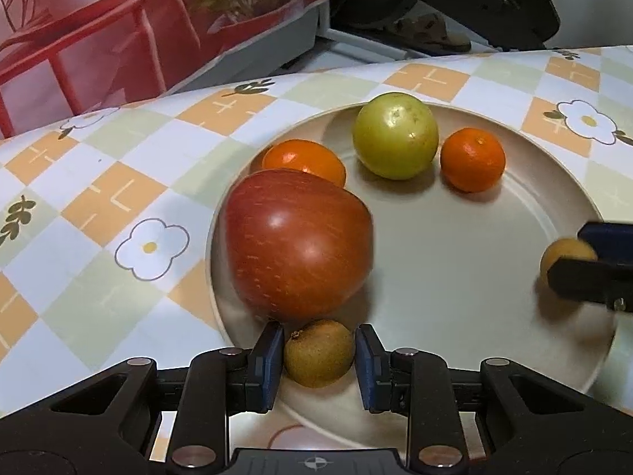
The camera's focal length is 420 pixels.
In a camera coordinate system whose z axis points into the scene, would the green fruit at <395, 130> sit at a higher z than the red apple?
yes
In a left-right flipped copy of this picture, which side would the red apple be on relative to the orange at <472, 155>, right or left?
right
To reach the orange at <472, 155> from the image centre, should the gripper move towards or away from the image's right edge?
towards
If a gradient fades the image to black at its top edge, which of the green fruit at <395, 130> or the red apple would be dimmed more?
the green fruit
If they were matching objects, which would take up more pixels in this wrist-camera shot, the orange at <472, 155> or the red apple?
the red apple
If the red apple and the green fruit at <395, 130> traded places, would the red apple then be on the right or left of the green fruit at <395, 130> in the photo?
right
